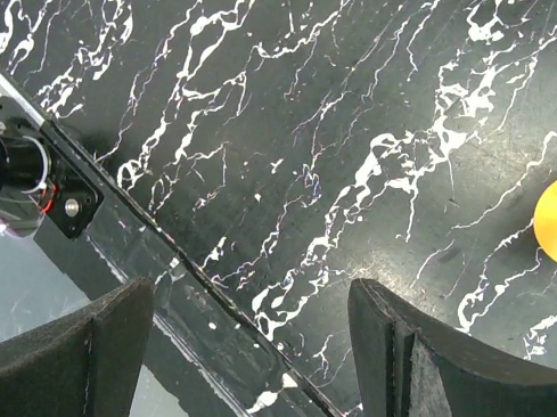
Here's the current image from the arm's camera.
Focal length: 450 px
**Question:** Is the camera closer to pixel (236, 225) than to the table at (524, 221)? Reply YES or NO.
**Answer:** NO

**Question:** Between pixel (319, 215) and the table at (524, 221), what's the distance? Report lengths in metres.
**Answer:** 0.162 metres

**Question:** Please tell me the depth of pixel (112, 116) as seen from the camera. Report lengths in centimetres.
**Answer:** 48.7 centimetres

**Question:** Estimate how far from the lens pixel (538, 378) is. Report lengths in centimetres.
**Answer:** 6.3 centimetres

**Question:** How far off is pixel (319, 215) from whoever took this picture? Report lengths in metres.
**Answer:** 0.399 metres

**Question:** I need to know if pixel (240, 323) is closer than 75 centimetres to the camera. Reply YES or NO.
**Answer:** YES

